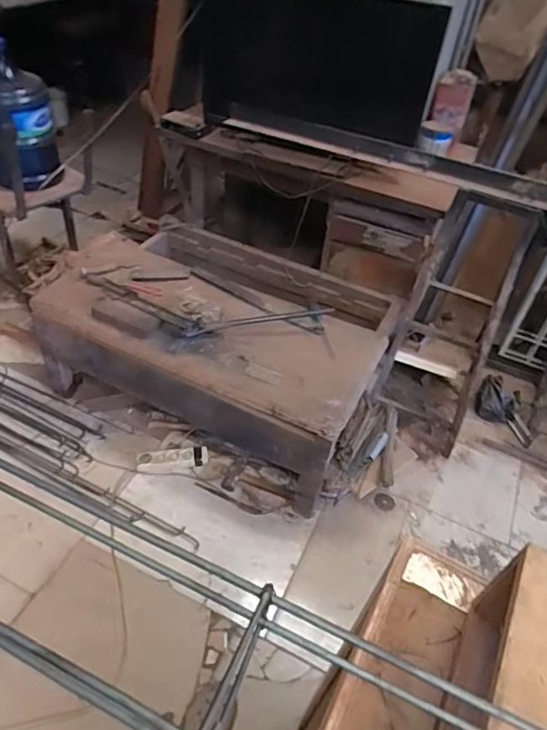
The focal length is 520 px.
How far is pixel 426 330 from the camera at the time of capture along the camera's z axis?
1.815m

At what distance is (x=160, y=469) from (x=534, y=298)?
1722 millimetres

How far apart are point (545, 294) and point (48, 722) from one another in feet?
7.554

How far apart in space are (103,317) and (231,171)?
2.681 feet

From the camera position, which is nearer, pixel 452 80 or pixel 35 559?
pixel 35 559

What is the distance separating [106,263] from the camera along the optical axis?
1.879m

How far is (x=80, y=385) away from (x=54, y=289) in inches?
15.54

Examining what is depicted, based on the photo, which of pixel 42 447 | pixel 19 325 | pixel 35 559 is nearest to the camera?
pixel 35 559

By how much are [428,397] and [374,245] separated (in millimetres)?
753

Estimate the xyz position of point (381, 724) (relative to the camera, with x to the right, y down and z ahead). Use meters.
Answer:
(0.106, 0.354, 0.507)

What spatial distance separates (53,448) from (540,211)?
1.698 metres

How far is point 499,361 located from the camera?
2382 mm

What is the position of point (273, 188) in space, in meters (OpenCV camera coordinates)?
(0.002, -0.663, 1.933)

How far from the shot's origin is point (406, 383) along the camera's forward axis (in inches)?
88.98

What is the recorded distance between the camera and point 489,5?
1924 mm

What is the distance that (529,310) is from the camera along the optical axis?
2268 mm

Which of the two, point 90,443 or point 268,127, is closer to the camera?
point 268,127

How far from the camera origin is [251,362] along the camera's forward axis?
155.3cm

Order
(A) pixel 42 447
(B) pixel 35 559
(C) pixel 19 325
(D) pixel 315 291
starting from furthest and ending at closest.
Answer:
(C) pixel 19 325, (D) pixel 315 291, (A) pixel 42 447, (B) pixel 35 559

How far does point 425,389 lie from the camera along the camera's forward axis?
7.320 ft

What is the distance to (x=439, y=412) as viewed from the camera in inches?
84.84

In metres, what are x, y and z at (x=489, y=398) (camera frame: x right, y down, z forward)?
(0.867, 0.133, 2.068)
